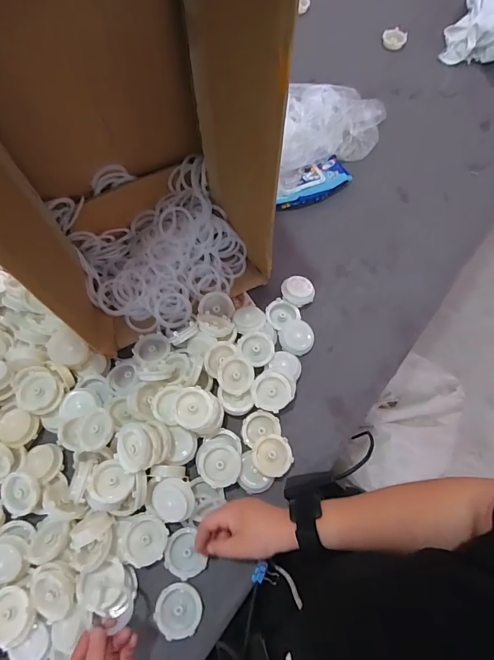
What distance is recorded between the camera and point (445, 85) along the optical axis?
900mm

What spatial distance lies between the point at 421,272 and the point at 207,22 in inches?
20.30

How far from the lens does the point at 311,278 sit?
684 millimetres

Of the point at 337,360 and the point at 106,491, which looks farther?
the point at 337,360

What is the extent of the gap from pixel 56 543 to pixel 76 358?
248mm

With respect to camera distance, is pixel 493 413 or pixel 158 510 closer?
pixel 158 510

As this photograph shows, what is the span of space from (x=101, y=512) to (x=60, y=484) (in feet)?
0.245

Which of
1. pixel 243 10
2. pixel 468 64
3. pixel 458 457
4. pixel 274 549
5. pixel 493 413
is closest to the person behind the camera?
pixel 243 10

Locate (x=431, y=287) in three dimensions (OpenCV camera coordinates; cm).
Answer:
(33.9, -7.8, 67.6)

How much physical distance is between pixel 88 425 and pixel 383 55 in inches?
43.12

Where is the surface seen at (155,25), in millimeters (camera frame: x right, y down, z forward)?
(-110, -365, 442)

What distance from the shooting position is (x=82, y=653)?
38.6 cm

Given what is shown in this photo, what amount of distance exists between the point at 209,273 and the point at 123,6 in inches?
14.20

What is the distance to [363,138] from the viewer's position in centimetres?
80.7

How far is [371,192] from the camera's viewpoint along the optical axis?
0.749 m

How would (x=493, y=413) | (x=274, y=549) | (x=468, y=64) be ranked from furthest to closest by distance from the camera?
(x=493, y=413)
(x=468, y=64)
(x=274, y=549)

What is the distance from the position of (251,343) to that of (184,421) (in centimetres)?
16.7

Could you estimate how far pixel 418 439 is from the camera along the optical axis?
39.83 inches

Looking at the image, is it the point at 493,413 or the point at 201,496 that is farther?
the point at 493,413

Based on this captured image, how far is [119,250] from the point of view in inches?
24.89

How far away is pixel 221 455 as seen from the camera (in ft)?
1.739

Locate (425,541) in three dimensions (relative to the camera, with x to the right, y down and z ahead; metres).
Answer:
(0.151, 0.178, 0.310)

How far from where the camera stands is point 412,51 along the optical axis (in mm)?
947
